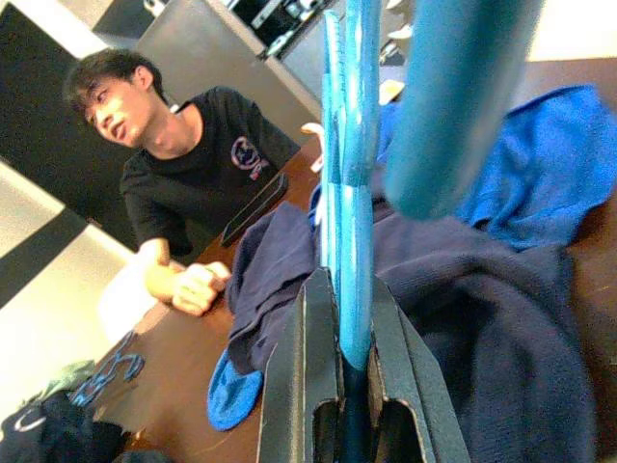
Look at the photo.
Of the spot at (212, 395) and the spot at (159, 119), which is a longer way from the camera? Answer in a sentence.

I'd go with the spot at (159, 119).

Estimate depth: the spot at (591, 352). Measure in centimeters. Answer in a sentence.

I'd say 16 cm.

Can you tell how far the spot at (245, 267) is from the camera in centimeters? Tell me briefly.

Around 36 cm.

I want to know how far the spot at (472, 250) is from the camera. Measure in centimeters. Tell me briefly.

About 17 cm.

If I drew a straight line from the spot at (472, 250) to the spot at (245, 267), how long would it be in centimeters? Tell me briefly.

Roughly 23 cm in a straight line.

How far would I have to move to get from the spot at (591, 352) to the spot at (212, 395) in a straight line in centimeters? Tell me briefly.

32 cm or so.

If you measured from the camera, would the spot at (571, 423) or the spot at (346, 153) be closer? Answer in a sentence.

The spot at (346, 153) is nearer.

